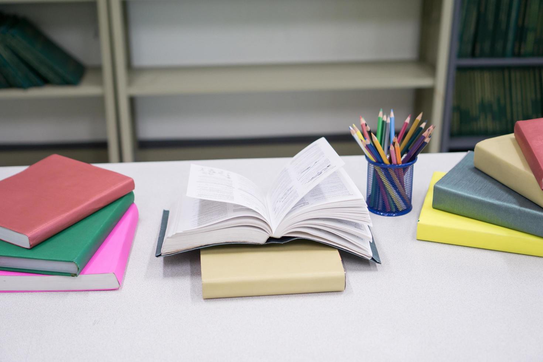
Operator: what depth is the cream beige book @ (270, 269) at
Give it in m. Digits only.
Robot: 1.239
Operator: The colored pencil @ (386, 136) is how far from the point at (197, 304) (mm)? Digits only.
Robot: 478
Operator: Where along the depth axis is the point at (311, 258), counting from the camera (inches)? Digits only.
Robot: 49.7
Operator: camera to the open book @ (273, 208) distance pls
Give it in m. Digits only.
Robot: 1.340
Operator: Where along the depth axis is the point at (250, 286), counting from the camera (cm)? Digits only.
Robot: 122.1
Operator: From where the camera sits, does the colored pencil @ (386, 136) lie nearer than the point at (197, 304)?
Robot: no
